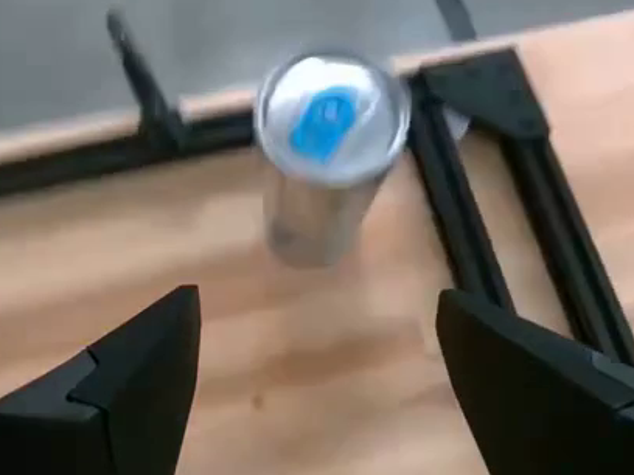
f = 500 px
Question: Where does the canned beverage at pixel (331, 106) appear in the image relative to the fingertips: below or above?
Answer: above

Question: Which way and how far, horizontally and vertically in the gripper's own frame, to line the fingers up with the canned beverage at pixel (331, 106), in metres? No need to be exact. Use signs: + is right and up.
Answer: [0.01, 0.03]

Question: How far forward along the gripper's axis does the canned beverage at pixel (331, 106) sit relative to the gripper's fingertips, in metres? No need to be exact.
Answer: 0.08

